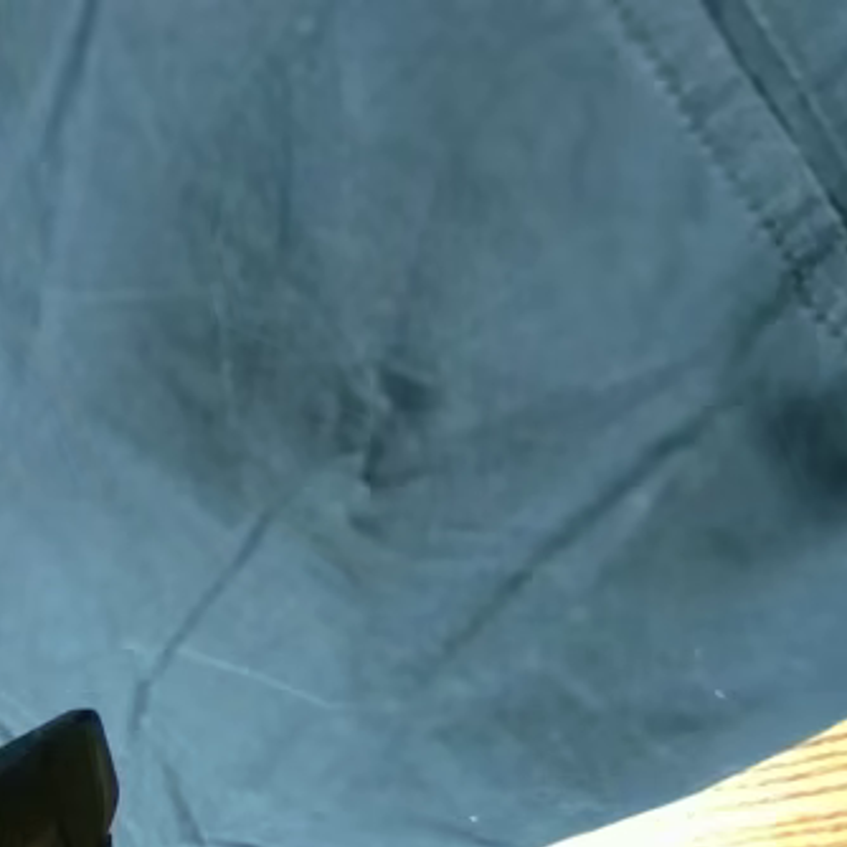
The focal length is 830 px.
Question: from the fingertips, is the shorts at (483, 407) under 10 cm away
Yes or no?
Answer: Yes

